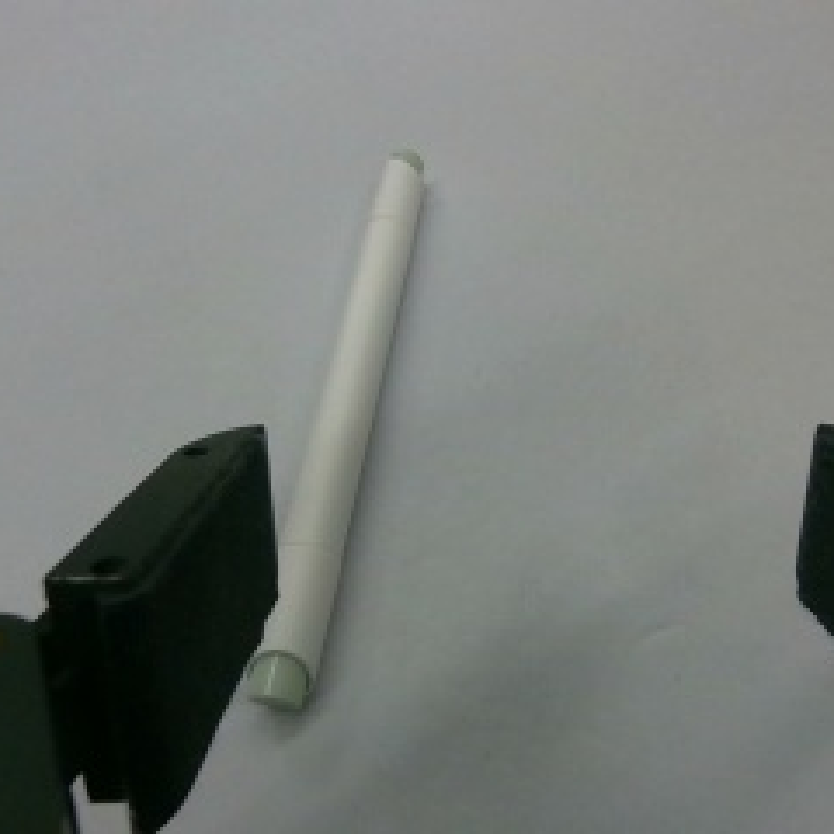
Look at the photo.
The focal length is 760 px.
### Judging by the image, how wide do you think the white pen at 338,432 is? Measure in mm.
about 13 millimeters

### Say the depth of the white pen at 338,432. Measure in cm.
about 16.6 centimeters

